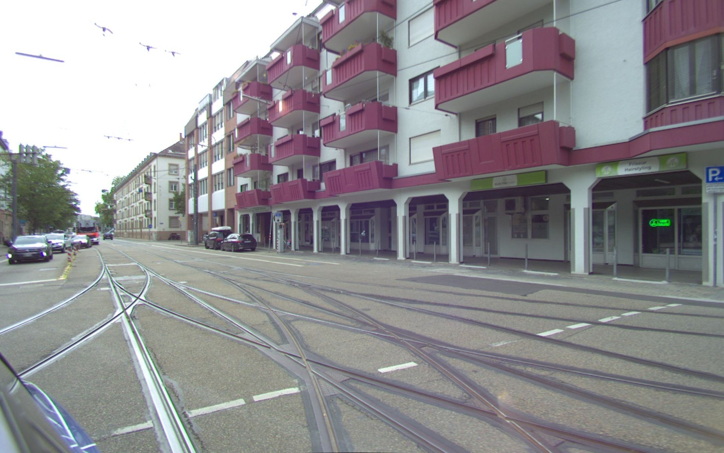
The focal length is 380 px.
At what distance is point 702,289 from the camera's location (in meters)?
9.01

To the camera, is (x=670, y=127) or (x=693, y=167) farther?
(x=693, y=167)

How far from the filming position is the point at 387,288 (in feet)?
32.8

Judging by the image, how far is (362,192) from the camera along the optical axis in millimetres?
19672

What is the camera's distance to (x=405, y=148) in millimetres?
18224

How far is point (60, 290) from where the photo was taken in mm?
10854

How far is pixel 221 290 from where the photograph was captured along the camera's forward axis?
10.2 m

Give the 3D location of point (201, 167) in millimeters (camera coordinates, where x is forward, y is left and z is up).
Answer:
(47702, 19658, 7185)

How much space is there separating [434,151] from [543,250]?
654 cm

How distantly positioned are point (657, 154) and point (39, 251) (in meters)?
29.2

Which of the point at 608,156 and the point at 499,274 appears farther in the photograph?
the point at 499,274

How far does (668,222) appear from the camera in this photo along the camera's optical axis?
13.4 meters

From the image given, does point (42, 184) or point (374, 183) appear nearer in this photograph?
point (374, 183)

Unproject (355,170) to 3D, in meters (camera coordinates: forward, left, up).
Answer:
(19.02, 0.06, 2.68)

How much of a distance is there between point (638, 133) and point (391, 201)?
11079 mm

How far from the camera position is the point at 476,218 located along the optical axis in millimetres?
19471

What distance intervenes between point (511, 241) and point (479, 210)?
235 centimetres

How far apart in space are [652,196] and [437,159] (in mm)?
7835

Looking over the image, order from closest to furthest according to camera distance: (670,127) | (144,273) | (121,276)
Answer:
(670,127) → (121,276) → (144,273)

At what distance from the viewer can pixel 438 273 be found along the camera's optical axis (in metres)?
13.9

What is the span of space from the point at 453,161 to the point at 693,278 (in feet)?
25.7

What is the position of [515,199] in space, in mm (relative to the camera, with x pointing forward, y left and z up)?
(17385, -7367, 1129)

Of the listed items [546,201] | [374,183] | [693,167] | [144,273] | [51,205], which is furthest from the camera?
[51,205]
